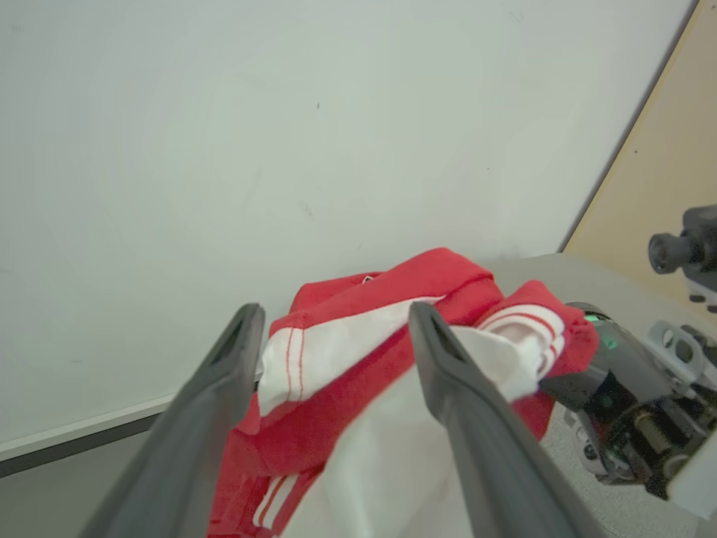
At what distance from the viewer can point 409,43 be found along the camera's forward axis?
0.620m

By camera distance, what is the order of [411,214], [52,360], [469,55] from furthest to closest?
1. [411,214]
2. [469,55]
3. [52,360]

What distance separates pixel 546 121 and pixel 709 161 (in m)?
0.484

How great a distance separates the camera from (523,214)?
1243mm

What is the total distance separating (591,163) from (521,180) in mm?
432

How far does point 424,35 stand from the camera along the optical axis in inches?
24.89

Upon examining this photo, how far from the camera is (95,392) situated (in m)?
0.518

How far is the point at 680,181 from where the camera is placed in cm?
110.5

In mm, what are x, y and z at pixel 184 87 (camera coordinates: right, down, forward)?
(-210, -219, 428)

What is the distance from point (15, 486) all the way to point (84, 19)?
648mm

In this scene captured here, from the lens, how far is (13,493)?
1.552ft

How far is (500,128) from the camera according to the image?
91.3 cm

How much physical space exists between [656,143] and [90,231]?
57.23 inches

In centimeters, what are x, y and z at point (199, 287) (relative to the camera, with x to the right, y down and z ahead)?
(-25.3, 2.9, 56.3)

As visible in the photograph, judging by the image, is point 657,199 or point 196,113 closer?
point 196,113

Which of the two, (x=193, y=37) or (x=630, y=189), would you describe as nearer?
(x=193, y=37)

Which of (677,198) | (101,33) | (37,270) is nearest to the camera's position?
(101,33)

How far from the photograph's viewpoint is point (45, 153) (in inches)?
14.23

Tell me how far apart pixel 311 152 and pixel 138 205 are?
10.79 inches

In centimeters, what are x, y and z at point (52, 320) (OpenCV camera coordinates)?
(-39.8, 6.6, 43.3)

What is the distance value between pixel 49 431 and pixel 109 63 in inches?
20.74

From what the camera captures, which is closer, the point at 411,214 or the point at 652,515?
the point at 652,515

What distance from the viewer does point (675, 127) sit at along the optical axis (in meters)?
1.108
